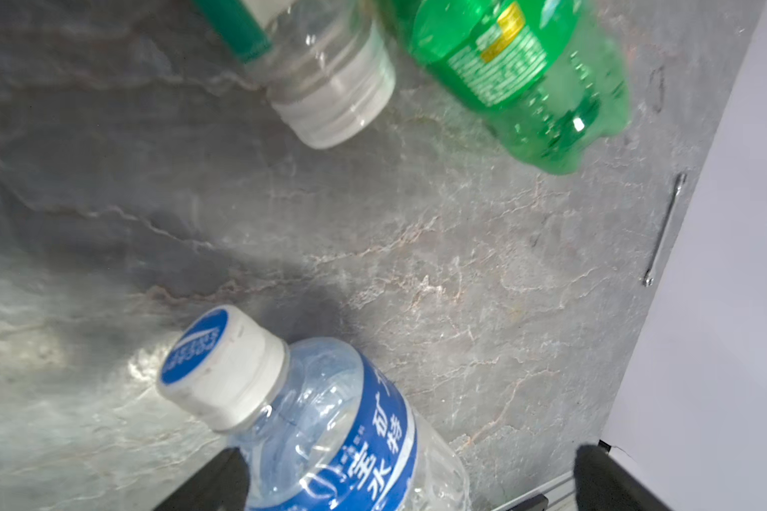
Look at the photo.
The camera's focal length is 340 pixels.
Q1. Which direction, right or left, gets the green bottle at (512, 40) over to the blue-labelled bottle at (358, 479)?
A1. Left

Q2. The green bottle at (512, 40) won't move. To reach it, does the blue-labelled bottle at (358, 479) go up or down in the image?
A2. Up

